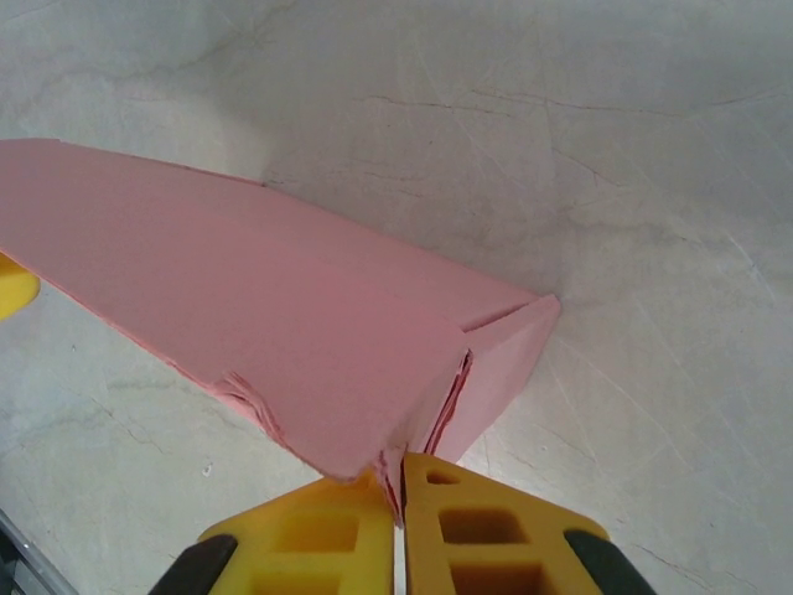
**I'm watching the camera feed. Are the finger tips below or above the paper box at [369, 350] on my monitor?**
below

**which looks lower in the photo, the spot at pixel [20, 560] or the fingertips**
the spot at pixel [20, 560]

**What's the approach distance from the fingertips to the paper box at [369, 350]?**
5 millimeters

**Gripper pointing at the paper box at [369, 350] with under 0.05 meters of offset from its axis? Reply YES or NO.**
YES

